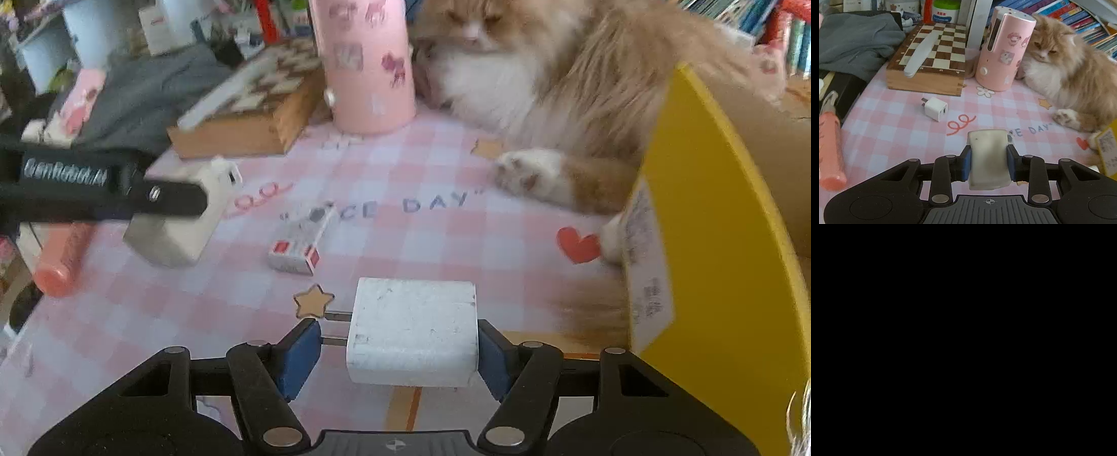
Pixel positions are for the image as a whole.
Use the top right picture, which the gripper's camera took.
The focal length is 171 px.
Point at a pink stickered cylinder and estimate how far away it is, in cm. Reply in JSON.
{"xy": [1004, 50], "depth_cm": 28.9}
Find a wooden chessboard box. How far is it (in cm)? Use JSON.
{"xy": [931, 64], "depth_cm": 28.3}
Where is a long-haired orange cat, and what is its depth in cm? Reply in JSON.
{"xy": [1077, 77], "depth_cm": 35.8}
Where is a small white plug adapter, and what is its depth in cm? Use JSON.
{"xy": [935, 109], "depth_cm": 24.5}
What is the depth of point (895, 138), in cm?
21.6
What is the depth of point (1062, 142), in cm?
30.0
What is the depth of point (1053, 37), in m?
0.339
